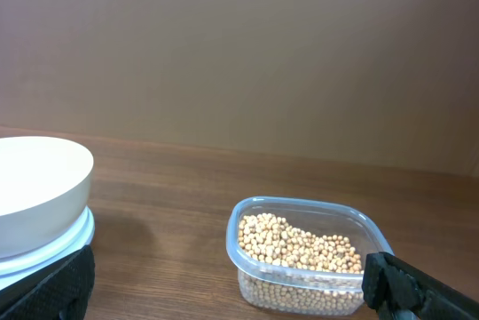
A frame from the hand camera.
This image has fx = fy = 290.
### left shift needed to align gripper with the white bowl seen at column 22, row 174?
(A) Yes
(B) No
A

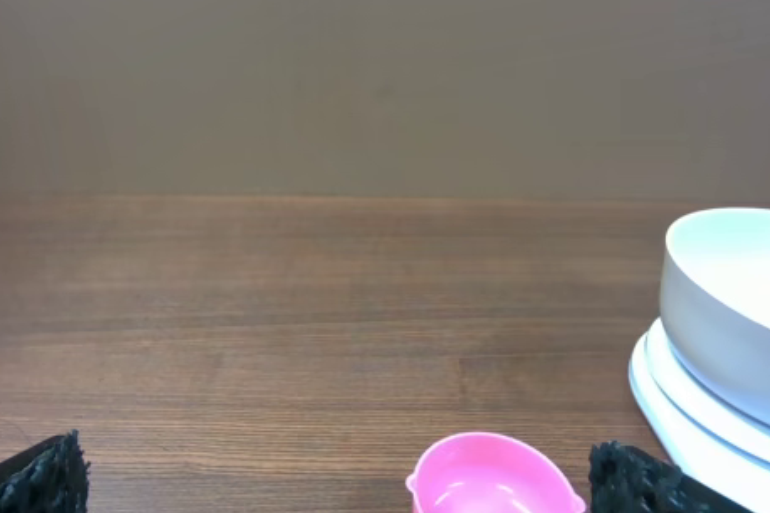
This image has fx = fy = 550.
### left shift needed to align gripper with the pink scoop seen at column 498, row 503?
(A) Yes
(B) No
B

